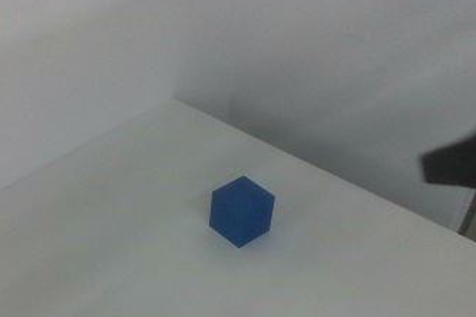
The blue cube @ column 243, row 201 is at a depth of 69.7cm.
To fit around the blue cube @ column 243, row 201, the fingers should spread 7.5cm.
